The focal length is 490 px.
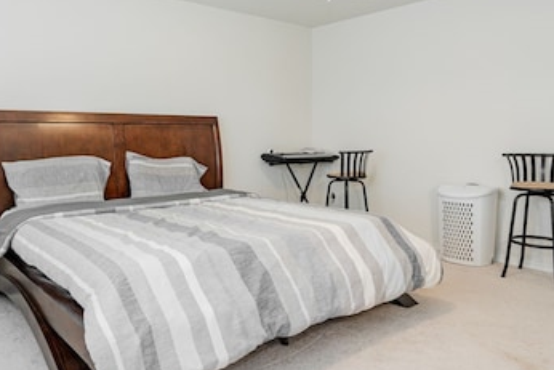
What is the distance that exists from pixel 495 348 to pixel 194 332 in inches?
62.4

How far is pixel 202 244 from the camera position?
2194 mm

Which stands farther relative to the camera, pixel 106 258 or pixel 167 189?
pixel 167 189

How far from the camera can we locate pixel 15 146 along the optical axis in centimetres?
329

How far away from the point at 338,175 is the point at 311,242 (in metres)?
2.60

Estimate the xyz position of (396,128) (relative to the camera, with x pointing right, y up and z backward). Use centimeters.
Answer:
(116, 57, -498)

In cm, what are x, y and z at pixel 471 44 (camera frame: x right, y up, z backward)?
(167, 124, -438)

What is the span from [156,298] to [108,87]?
2568 mm

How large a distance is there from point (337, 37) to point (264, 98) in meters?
1.07

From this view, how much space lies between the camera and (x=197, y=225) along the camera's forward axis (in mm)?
2662

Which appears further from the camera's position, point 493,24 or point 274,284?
point 493,24

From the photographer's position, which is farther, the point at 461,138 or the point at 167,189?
the point at 461,138

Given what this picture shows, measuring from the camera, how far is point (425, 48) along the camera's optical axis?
184 inches

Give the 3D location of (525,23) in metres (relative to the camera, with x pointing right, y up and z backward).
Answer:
(1.96, 1.30, -4.06)

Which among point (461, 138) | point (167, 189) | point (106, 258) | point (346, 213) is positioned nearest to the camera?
point (106, 258)

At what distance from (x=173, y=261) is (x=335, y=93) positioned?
3.86 meters

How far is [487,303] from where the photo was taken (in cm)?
330

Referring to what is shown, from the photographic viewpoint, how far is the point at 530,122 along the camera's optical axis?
4.12 m

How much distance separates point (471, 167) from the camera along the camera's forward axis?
14.7ft

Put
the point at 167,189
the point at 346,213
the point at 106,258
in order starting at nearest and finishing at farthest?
the point at 106,258, the point at 346,213, the point at 167,189

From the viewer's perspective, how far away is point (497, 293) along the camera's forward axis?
3.50m

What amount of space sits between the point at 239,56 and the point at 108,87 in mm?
1498

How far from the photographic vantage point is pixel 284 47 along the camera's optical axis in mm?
5313
